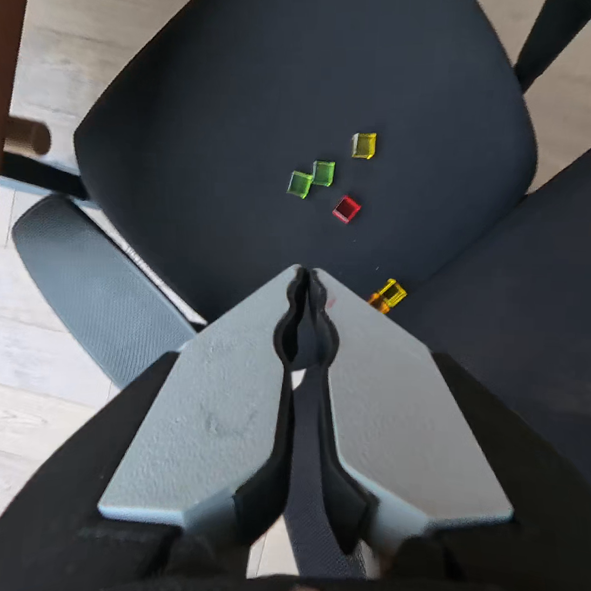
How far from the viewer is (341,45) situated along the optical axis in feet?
1.77

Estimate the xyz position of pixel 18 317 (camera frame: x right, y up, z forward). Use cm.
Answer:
(-66.0, -5.6, 106.0)

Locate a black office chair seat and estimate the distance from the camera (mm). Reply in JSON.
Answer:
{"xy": [268, 47], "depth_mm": 544}

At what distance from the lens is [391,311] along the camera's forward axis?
1.669 ft

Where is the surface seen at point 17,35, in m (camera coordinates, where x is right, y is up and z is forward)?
(-0.168, 0.157, 0.277)

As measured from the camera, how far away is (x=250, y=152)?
1.826 ft

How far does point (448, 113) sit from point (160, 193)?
0.37m

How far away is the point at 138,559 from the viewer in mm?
58

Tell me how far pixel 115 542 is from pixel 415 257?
562 millimetres

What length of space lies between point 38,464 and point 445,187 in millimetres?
1127

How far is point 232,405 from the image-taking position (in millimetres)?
82

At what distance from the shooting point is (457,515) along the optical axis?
62 mm

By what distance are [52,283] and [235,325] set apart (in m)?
0.38

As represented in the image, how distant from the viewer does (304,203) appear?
56.6cm

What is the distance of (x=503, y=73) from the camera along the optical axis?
0.53 m
